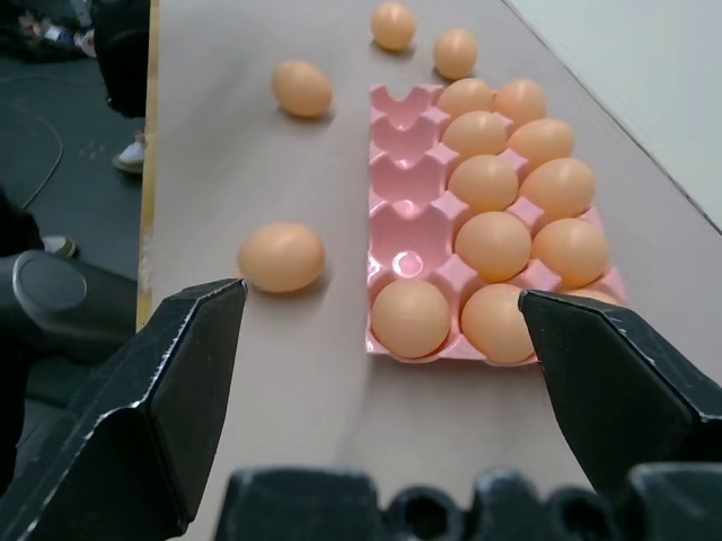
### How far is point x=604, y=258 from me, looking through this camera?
9.2 in.

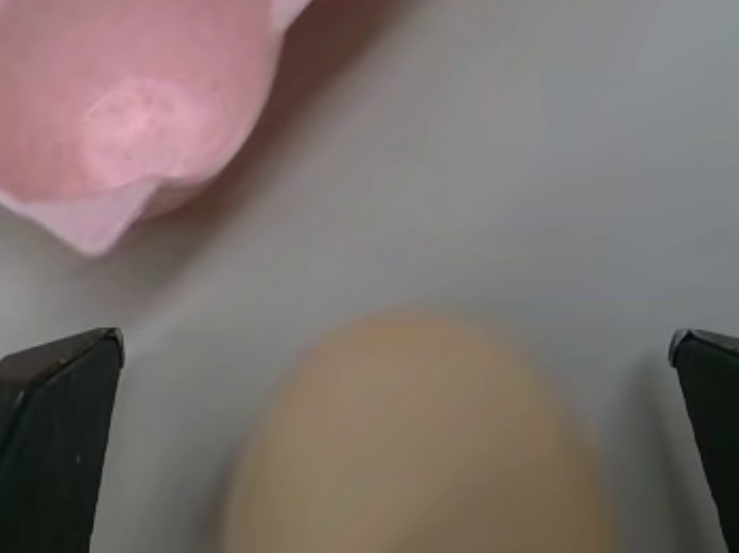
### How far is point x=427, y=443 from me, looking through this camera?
3.6 in.

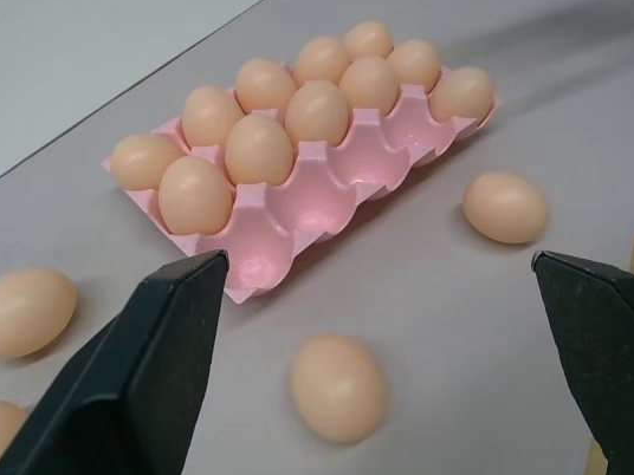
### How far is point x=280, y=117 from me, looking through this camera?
11.5 in.

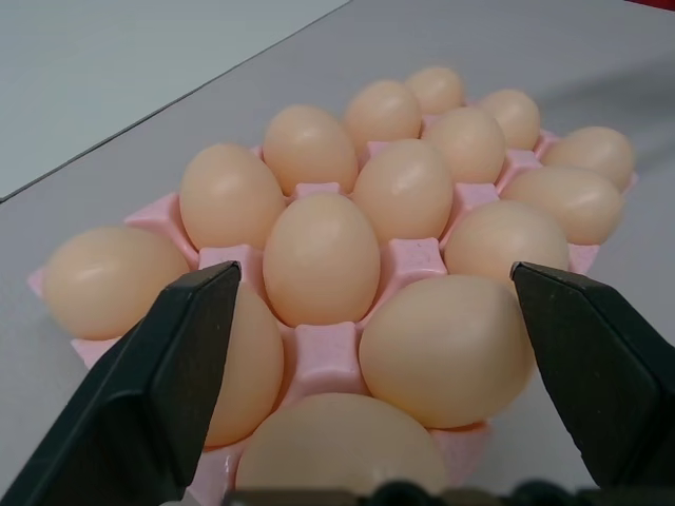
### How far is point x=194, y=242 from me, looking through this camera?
5.8 in.

